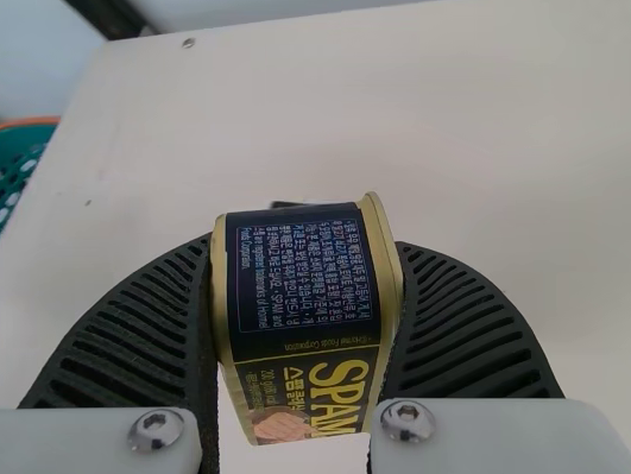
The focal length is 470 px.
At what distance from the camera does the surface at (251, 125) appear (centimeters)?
Maybe 43.5 centimetres.
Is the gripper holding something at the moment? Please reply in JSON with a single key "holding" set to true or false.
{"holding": true}
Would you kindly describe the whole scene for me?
A gripper with two black, ribbed fingers is holding a SPAM can with a dark blue and yellow label and gold-coloured edges. Behind it is a plain, pale surface, and part of a green basket-like object with an orange rim shows at the left edge.
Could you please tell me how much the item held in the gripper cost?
I'm sorry, but the photo doesn't show what it cost.
